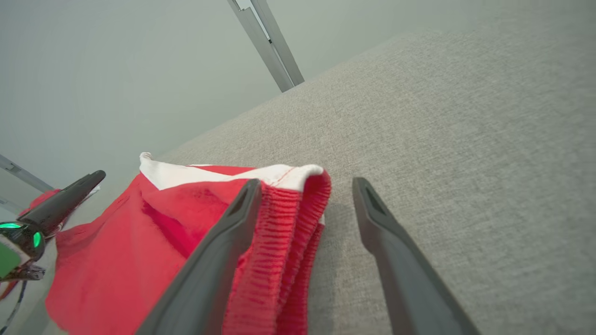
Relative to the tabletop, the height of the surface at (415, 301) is 4.3 cm.
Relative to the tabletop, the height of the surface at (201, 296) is 6.6 cm.
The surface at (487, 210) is 0.0 cm above the tabletop.
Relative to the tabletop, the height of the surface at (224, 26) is 7.4 cm.
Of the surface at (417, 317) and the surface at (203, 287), the surface at (417, 317) is lower.
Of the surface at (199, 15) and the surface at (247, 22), the surface at (199, 15) is higher.
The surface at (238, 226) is 5.9 cm above the tabletop.
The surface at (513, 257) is 0.0 cm above the tabletop.
